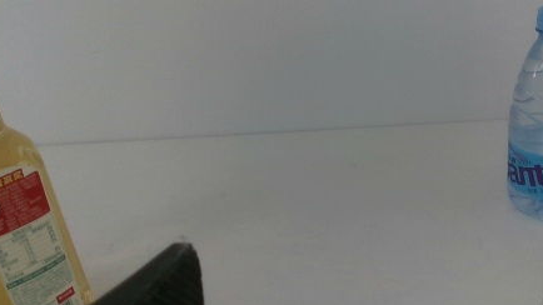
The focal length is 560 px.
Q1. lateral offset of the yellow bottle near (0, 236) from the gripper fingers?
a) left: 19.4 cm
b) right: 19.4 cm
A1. a

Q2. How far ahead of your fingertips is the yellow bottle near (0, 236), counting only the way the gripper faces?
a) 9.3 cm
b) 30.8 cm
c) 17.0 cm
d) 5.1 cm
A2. c

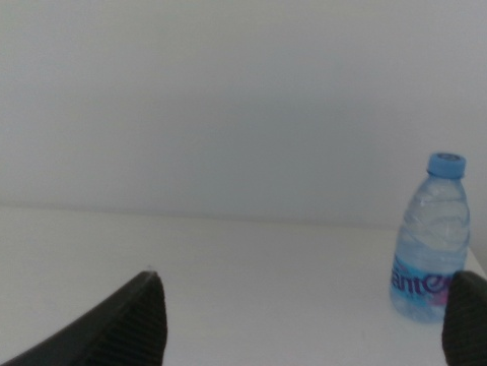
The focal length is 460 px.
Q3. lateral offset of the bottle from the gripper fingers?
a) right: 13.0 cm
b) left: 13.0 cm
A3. a

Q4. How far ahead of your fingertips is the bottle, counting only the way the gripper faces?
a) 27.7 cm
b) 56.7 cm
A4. a

